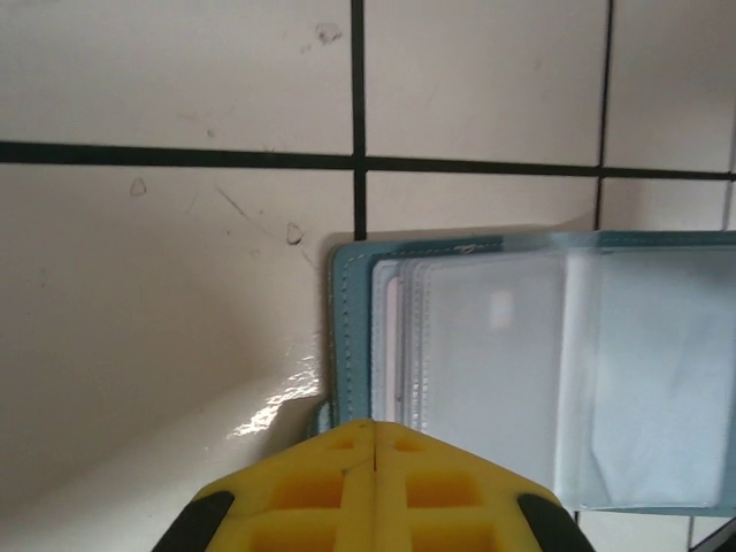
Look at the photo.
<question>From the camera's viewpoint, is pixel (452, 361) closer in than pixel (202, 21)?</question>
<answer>no</answer>
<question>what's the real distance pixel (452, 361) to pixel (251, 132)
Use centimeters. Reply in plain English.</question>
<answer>Straight line: 8.4 cm.</answer>
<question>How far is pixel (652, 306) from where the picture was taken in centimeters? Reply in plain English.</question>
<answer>Pixel (652, 306) sits about 15.8 cm away.</answer>
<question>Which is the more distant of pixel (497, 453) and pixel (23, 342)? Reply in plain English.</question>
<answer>That's pixel (497, 453).</answer>
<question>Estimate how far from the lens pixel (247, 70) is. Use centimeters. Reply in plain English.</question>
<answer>Its depth is about 10.0 cm.</answer>
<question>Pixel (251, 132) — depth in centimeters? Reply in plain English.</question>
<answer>10.2 cm or so.</answer>
